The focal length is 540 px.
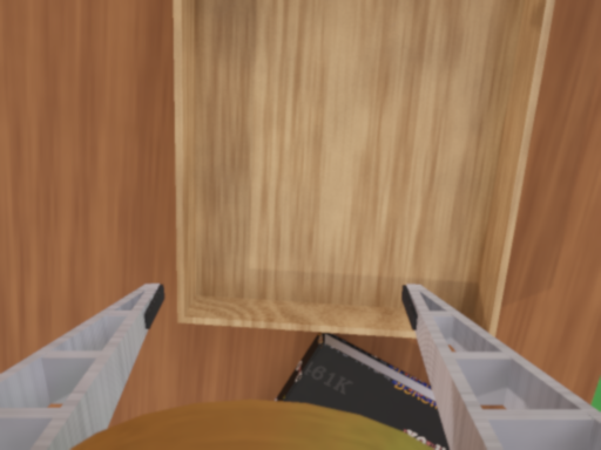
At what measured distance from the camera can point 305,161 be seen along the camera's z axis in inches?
10.59

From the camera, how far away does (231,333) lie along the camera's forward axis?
0.302 meters

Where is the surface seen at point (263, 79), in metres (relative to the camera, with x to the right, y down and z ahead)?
(-0.018, -0.070, 0.258)

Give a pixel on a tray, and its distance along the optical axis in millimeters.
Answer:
(350, 157), 268 millimeters

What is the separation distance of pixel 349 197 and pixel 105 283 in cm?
14.2

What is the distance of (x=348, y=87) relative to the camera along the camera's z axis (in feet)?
0.846

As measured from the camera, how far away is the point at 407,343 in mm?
300

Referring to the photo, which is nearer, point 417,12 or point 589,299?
point 417,12

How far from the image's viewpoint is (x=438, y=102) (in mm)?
259

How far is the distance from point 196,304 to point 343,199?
9.4 cm

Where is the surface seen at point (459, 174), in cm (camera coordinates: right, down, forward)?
(7.9, -2.5, 26.8)

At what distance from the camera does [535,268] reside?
28.4cm

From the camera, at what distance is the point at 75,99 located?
267 millimetres

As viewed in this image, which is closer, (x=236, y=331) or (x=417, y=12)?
(x=417, y=12)

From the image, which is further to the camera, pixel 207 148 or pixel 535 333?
pixel 535 333

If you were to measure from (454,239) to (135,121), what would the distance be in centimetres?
17.3

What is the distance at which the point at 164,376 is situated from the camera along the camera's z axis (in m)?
0.311

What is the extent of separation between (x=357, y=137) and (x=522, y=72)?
0.080 meters
